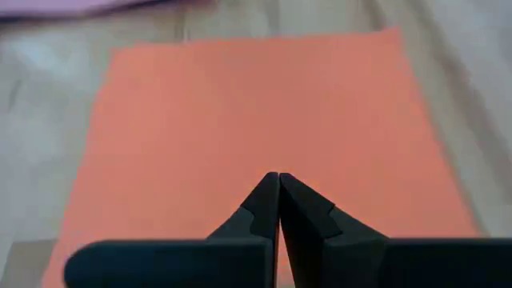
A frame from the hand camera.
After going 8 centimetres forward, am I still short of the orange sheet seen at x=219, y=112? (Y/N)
Y
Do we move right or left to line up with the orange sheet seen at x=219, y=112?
left
